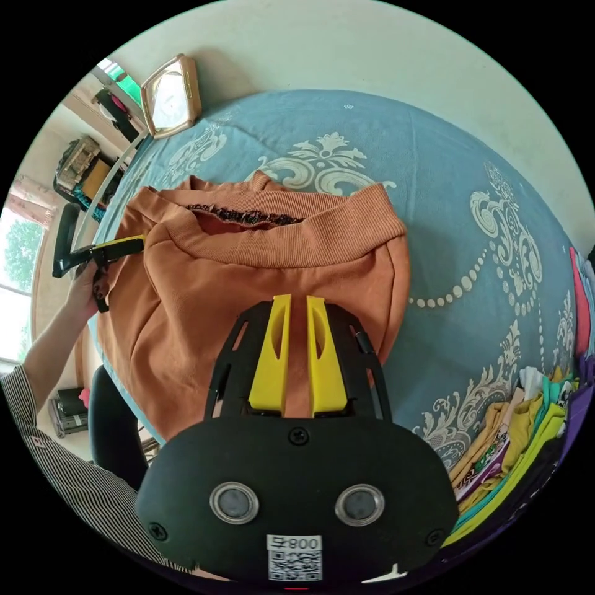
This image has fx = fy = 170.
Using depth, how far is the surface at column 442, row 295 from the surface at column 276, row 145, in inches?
About 14.3 in
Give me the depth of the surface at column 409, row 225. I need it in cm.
About 18.6 cm
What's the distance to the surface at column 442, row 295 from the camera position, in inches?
About 6.6 in
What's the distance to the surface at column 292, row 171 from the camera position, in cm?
About 22.9 cm
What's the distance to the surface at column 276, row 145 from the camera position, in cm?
About 24.4 cm
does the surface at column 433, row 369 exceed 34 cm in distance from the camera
No
